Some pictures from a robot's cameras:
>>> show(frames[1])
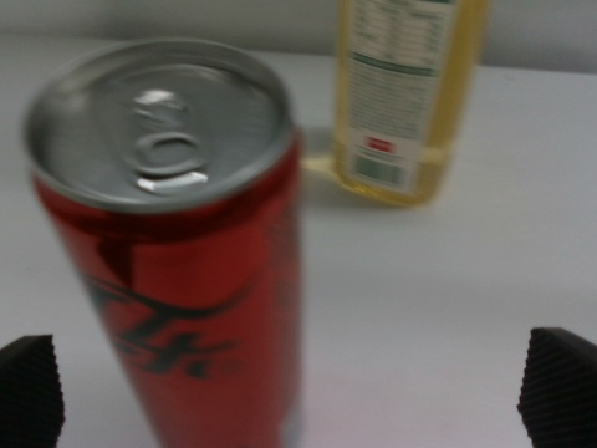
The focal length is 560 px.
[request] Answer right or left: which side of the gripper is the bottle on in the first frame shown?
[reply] right
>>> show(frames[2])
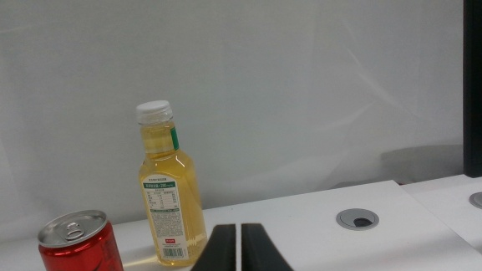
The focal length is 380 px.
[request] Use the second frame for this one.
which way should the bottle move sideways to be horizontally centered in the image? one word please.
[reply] right
